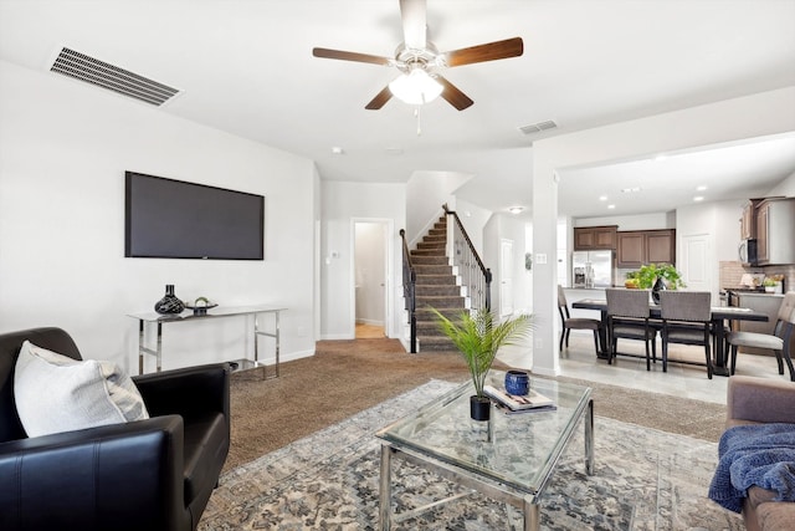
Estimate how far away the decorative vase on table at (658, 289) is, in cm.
471.1
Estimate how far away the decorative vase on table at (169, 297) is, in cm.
318.8
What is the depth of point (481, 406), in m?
1.769
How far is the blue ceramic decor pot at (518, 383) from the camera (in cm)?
195.6
